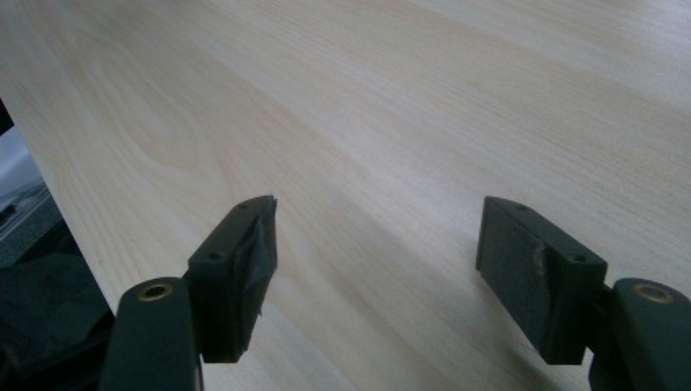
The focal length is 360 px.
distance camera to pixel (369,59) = 165 millimetres
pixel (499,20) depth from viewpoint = 156 millimetres
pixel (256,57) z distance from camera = 186 millimetres
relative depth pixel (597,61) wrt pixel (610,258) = 28 millimetres
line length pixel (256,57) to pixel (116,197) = 99 millimetres
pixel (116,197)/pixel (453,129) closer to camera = Pixel (453,129)
